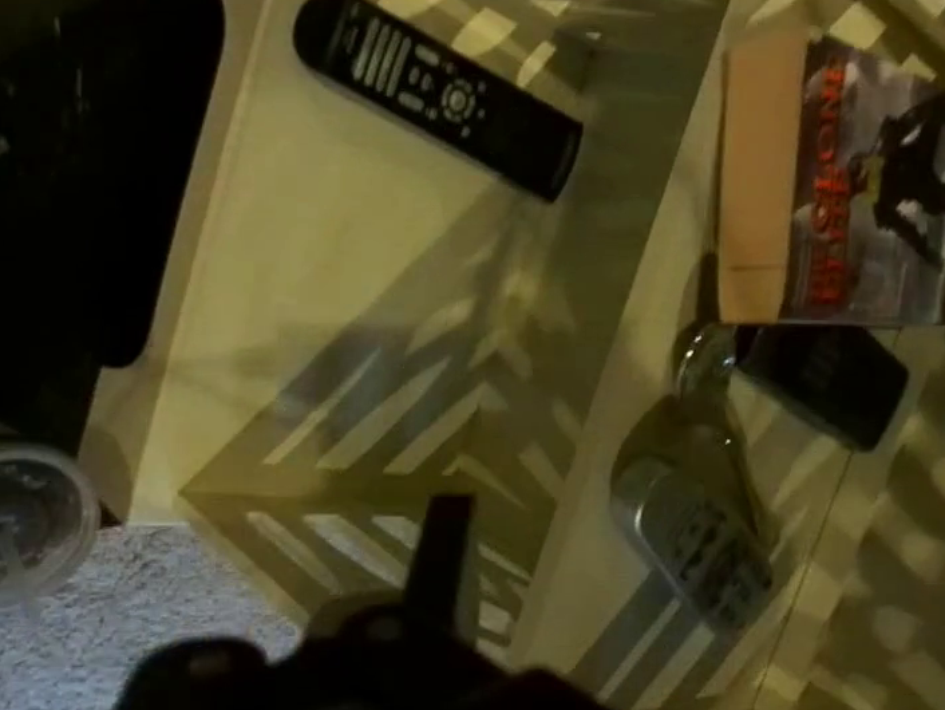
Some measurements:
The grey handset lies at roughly forty-four centimetres from the camera.
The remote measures five centimetres across.
